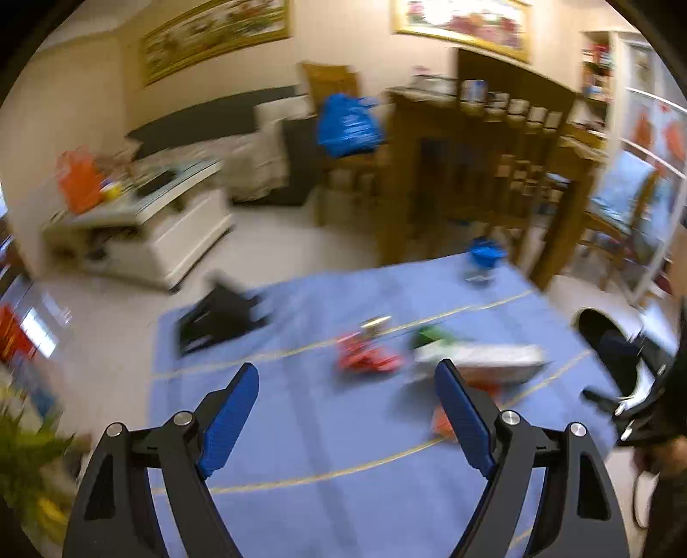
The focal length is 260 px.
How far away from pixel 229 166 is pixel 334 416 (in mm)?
1675

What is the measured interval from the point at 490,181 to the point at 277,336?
776 millimetres

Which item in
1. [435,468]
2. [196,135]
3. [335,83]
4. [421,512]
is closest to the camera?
[421,512]

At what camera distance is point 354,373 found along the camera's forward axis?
11.91 inches

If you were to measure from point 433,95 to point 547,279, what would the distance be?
35.09 inches

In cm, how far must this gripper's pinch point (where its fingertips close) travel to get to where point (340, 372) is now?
18.2

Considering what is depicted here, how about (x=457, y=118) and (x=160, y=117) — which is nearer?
(x=457, y=118)

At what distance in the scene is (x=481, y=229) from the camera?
1.47m

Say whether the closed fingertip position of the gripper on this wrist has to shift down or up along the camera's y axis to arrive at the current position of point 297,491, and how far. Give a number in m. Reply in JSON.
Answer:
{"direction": "down", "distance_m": 0.154}

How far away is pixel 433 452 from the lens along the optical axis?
0.23 m

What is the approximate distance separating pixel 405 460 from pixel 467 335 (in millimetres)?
193

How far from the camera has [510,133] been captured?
0.56m

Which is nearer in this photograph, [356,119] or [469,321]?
[469,321]

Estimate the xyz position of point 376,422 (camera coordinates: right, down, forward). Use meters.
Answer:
(0.034, 0.135, 0.258)

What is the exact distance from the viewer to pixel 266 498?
0.19 m

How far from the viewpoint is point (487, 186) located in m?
0.70

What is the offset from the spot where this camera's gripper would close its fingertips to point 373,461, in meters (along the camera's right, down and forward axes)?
(0.029, 0.131, 0.096)

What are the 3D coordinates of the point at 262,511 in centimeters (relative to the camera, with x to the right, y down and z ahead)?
(-8.0, 20.9, 18.3)

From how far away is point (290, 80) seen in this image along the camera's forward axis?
1627 mm

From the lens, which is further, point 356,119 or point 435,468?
point 356,119

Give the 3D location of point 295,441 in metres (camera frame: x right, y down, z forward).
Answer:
(-0.052, 0.150, 0.242)

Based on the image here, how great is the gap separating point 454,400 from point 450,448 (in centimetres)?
19.9

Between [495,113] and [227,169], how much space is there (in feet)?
5.02

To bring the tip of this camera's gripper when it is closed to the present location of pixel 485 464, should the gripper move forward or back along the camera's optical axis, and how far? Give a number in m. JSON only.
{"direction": "back", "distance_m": 0.072}

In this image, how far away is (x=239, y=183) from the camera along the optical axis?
1.50m

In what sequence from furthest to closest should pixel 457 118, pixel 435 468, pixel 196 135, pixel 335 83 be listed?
pixel 196 135 > pixel 335 83 > pixel 457 118 > pixel 435 468

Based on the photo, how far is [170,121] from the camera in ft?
5.73
